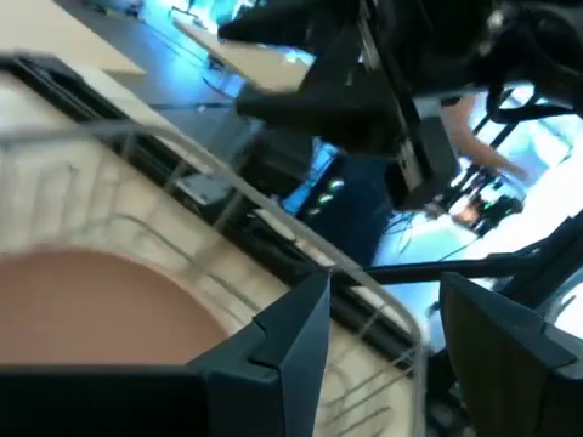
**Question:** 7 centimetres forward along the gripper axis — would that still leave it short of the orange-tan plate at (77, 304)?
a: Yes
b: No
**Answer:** b

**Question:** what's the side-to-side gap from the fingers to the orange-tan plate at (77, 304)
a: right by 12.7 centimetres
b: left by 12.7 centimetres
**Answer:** b

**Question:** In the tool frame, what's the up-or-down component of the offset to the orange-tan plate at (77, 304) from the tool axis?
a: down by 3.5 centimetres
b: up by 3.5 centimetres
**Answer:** a

